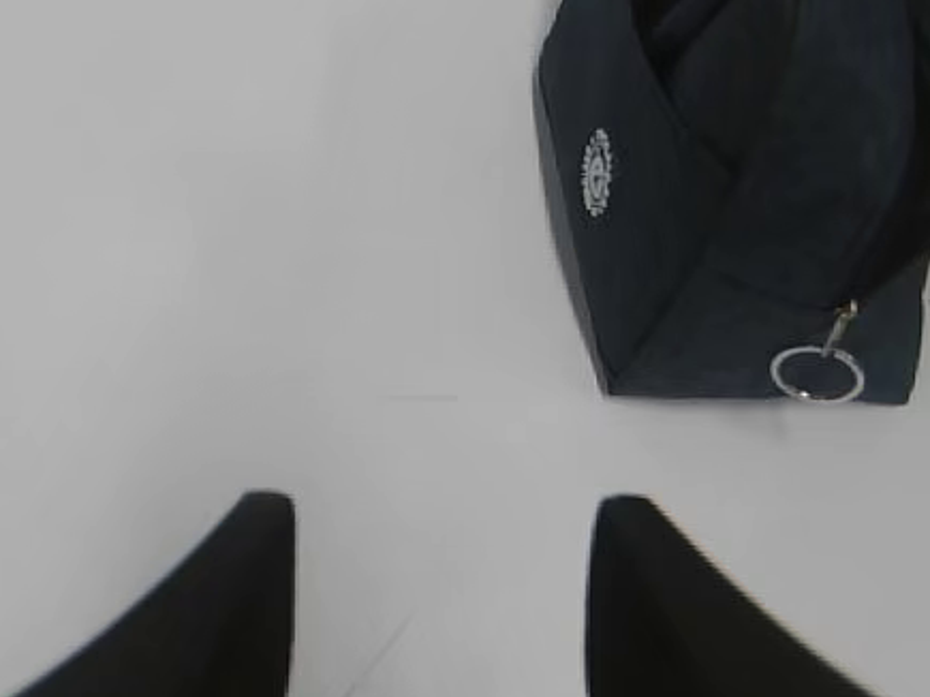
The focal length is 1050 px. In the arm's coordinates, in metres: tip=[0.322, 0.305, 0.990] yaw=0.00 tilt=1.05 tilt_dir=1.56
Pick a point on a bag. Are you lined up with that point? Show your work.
Bag: pixel (768, 107)
Going straight down, the gripper lands: below the image
Offset right in the image ~ 0.098 m
Offset up in the image ~ 0.181 m
Image right, in the arm's axes = (cos(yaw), sin(yaw)) = (cos(0.00), sin(0.00)) = (1.000, 0.000)
Image up, in the arm's axes = (-sin(yaw), cos(yaw)) = (0.000, 1.000)
Move = offset right * image right + offset up * image up = 0.098 * (1.000, 0.000) + 0.181 * (0.000, 1.000) = (0.098, 0.181) m
Target = tip + move = (0.322, 0.305) + (0.098, 0.181) = (0.420, 0.486) m
Length of the move = sqrt(0.098**2 + 0.181**2) = 0.206 m
Lined up (within 0.02 m)? 0.206 >= 0.02, so no
